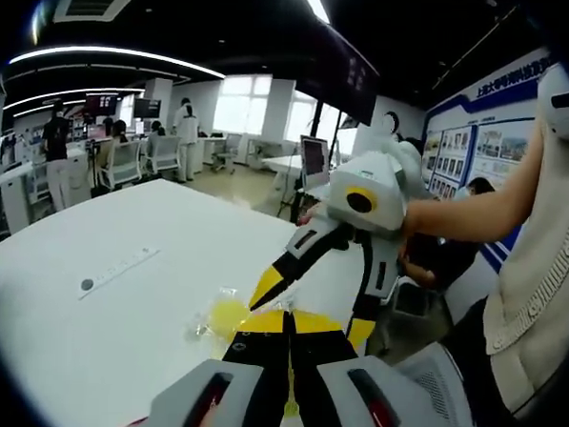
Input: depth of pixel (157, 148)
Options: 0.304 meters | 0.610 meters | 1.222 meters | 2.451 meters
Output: 2.451 meters
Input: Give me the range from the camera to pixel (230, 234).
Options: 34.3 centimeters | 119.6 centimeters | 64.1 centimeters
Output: 64.1 centimeters
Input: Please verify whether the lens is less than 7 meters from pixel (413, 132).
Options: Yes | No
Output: Yes
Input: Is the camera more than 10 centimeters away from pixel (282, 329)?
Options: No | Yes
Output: No
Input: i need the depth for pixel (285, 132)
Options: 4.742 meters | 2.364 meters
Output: 4.742 meters
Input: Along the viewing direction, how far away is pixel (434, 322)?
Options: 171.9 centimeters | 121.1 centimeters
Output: 121.1 centimeters
